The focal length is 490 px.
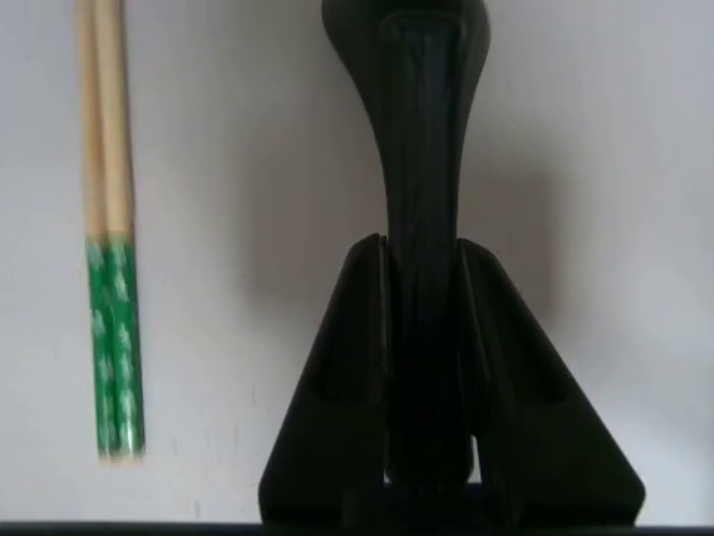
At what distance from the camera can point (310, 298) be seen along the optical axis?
6.44 inches

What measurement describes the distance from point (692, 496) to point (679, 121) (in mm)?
135

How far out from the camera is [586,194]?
0.156 metres

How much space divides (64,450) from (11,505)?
0.032 metres

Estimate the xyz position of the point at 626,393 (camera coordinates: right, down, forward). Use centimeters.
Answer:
(9.7, 4.5, 16.8)

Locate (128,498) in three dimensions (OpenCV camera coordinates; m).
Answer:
(-0.088, 0.089, 0.191)

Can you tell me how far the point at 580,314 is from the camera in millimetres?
165

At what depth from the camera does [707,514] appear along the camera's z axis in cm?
17.2

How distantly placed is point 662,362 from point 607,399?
0.076 ft

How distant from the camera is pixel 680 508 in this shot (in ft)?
0.563

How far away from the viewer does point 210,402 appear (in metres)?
0.179

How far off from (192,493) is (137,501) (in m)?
0.022

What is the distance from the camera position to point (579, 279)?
163 millimetres

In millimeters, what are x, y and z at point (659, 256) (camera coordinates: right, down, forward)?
(103, -4, 159)

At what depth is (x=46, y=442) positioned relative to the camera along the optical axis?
7.55 inches

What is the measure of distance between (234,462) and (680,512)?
0.547 feet

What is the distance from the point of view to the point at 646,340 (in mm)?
164
